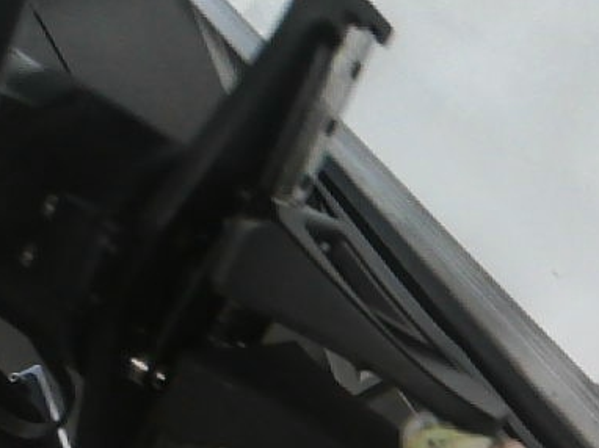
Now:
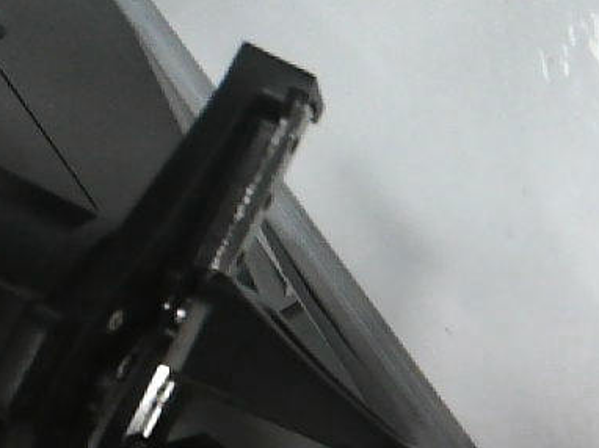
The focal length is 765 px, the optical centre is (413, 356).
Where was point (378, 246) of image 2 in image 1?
[487, 214]
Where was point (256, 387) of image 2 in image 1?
moved
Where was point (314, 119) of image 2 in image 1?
moved
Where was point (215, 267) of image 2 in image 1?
moved
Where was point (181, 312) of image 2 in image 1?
moved
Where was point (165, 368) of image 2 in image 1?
moved
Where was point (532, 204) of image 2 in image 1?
out of view
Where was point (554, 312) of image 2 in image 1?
out of view
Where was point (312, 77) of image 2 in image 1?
moved
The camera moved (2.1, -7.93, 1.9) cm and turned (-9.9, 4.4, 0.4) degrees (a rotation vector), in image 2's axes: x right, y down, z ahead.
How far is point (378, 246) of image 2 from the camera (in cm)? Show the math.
Same point in image 1: (487, 214)
Lens distortion: small
Corrected for the turn = (487, 214) rotated by (9.9, -4.4, -0.4) degrees = (429, 72)
Parallax in y = 72 - 246 = -174 px
Pixels from centre = 72 - 356 = -284 px
Depth = (focal length * move down - pixels from centre * move ahead) / parallax = (765 * (-7.93) - (-284) * 1.9) / (-174) = (-6066.45 - (-539.6)) / (-174) = -5526.85 / (-174) = 31.8 cm
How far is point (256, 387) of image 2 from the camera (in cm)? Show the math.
Same point in image 1: it moved, so can't triangulate
Depth by eye: about 16.5 cm
